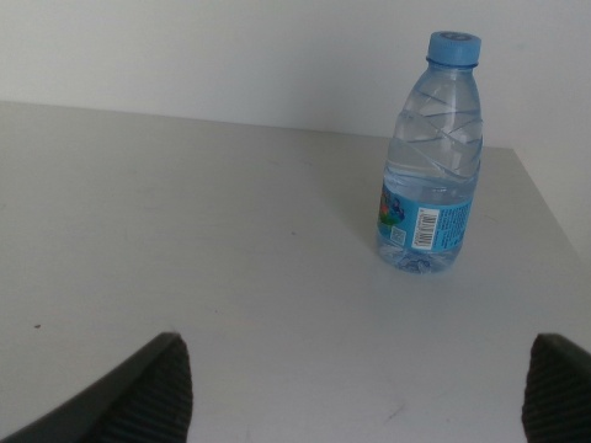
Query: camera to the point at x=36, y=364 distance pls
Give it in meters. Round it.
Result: ~0.32 meters
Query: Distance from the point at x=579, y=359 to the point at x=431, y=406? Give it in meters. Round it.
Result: ~0.23 meters
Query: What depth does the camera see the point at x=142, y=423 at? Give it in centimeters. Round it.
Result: ~9 centimeters
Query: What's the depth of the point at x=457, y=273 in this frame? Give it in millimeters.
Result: ~416 millimeters
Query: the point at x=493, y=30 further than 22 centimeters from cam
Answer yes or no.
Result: Yes
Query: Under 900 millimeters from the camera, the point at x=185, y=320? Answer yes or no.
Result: Yes
